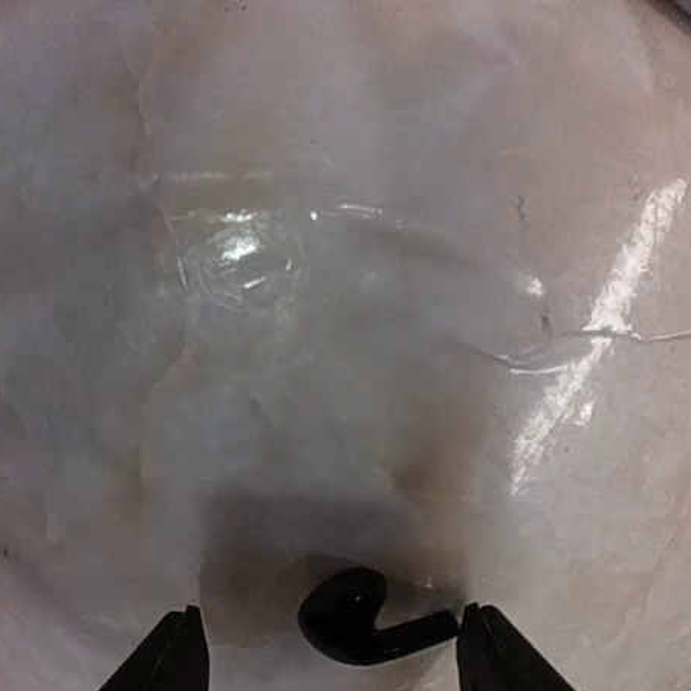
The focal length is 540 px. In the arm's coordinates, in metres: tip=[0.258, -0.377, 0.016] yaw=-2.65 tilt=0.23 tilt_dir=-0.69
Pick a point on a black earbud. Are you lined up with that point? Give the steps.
Black earbud: at (338, 615)
Where the gripper would land: (332, 617)
Gap right in the image ≈ 0.000 m
Gap up in the image ≈ 0.001 m
Image right, in the arm's axes = (cos(yaw), sin(yaw)) = (cos(-2.65), sin(-2.65)) = (-0.882, -0.472)
Image up, in the arm's axes = (-sin(yaw), cos(yaw)) = (0.472, -0.882)
Move = gap right × image right + gap up × image up = 0.000 × (-0.882, -0.472) + 0.001 × (0.472, -0.882) = (0.000, -0.001) m
New position = tip + move = (0.258, -0.377) + (0.000, -0.001) = (0.258, -0.378) m
Length of the move = √(0.000² + (-0.001)²) = 0.001 m
Lined up (within 0.02 m)? 0.001 < 0.02, so yes
